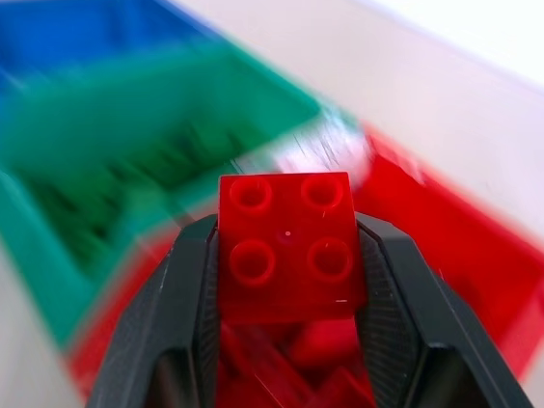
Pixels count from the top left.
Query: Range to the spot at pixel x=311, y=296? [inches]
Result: 3.1
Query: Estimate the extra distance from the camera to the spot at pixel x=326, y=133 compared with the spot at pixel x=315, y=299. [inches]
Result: 5.6
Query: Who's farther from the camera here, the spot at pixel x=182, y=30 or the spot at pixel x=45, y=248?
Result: spot at pixel x=182, y=30
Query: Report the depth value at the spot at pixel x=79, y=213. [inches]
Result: 8.3
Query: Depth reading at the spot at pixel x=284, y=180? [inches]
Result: 3.5
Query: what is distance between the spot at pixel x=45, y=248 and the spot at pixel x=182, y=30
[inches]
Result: 8.2
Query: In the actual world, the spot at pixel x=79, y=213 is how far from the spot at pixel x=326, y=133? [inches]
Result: 5.8
